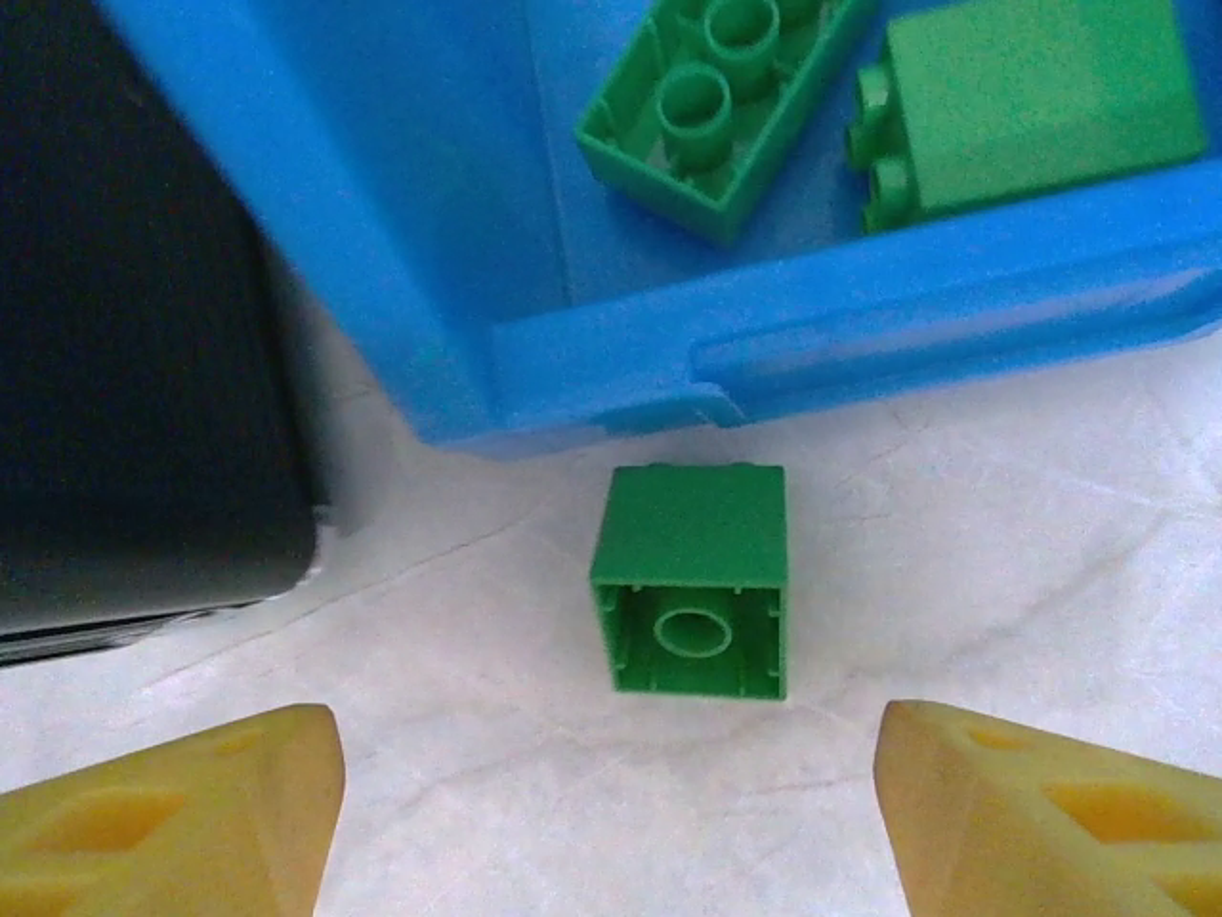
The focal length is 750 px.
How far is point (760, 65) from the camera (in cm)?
13.2
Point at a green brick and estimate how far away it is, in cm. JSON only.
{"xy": [694, 125], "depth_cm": 14.0}
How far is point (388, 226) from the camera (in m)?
0.079
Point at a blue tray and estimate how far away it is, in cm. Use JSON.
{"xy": [527, 287], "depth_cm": 12.7}
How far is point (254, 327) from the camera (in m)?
0.144
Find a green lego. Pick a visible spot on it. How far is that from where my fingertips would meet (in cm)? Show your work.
Where the fingertips would meet: pixel (606, 744), depth ≈ 9.3 cm
Green lego: pixel (690, 574), depth ≈ 12.0 cm
Ahead = object depth − fingertip depth = 12.0 − 9.3 = 2.7 cm
Right of the fingertips ≈ 1.4 cm
Down from the fingertips ≈ -1.7 cm
Distance = √(ahead² + right² + down²) = √(2.7² + 1.4² + (-1.7)²) = 3.5 cm
